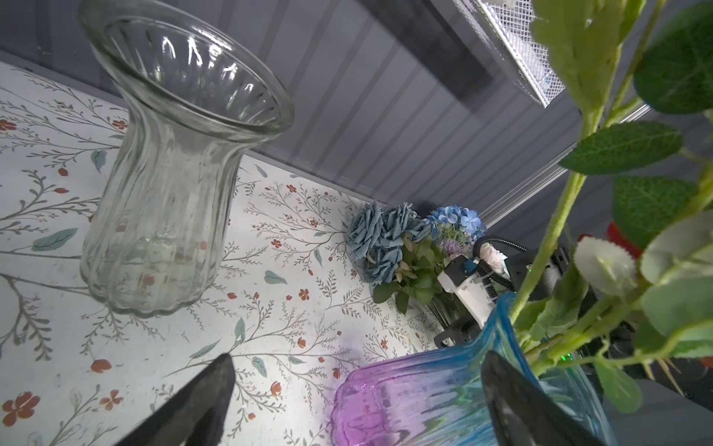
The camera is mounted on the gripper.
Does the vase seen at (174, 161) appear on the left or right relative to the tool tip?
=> left
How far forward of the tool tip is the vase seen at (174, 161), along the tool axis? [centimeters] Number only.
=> 7.8
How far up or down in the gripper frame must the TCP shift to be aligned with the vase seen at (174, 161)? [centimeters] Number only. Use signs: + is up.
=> 5.4
